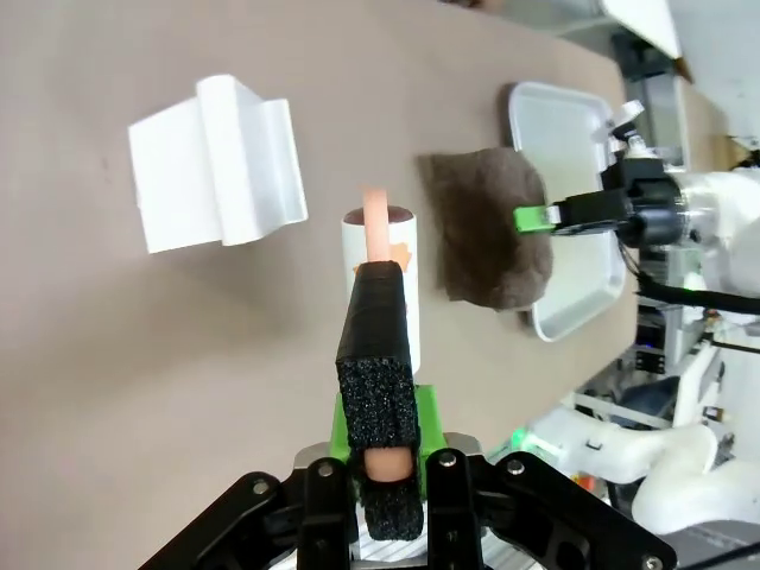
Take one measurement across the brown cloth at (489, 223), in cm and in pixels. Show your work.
Actual span ≈ 15.6 cm
Endpoints: (479, 151), (502, 309)
Span in pixels = √((502 - 479)² + (309 - 151)²) = 160 px
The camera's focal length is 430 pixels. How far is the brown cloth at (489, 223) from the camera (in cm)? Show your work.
Depth = focal length × actual span / span in pixels = 430 × 15.6 / 160 = 41.9 cm
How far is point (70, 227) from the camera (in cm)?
25.7
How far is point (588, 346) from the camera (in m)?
0.712
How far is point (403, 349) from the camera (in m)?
0.109
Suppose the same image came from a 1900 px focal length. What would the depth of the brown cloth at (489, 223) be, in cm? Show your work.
Depth = focal length × actual span / span in pixels = 1900 × 15.6 / 160 = 185.2 cm
